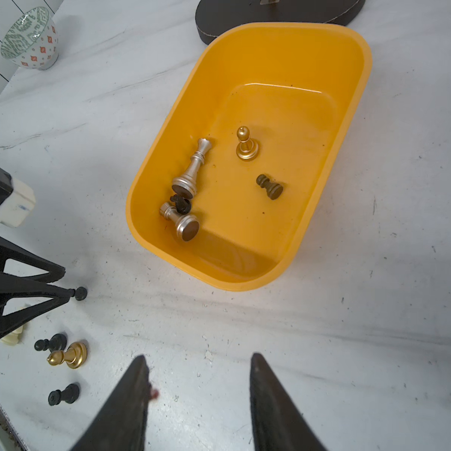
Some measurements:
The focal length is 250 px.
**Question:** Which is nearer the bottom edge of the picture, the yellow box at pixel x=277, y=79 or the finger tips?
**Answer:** The finger tips

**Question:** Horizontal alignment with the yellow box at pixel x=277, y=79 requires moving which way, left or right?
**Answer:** Right

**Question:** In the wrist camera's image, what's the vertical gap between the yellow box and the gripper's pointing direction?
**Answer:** Up by 98 mm

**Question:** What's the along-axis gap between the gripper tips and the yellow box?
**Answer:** 272 mm

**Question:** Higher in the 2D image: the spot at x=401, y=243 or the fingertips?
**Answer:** The spot at x=401, y=243

